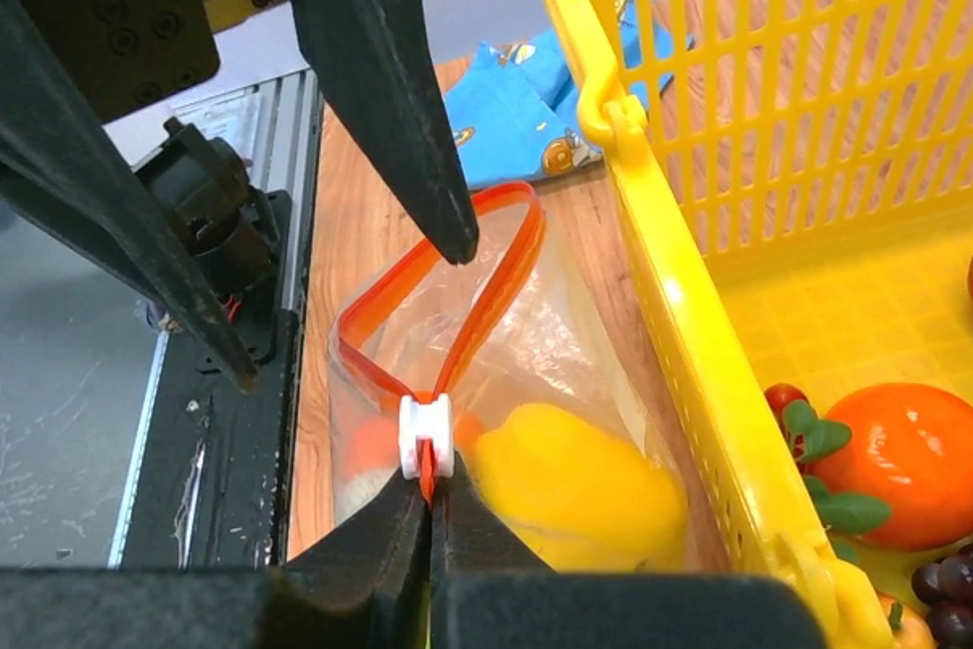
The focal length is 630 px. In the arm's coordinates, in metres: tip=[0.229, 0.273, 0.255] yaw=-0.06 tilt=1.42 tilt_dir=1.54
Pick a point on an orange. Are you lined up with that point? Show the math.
Orange: at (912, 454)
Going straight down, the gripper lands at: (543, 638)
Error right in the picture ≈ 0.185 m
Error up in the picture ≈ 0.062 m
Picture right, in the arm's axes = (cos(yaw), sin(yaw)) = (cos(-0.06), sin(-0.06)) = (0.998, -0.060)
Picture up, in the arm's axes = (-sin(yaw), cos(yaw)) = (0.060, 0.998)
Move = error right · picture right + error up · picture up = 0.185 · (0.998, -0.060) + 0.062 · (0.060, 0.998) = (0.188, 0.051) m
New position = tip + move = (0.229, 0.273) + (0.188, 0.051) = (0.417, 0.324) m
Distance to move = √(0.188² + 0.051²) = 0.195 m
Lined up (within 0.02 m)? 0.195 ≥ 0.02, so no
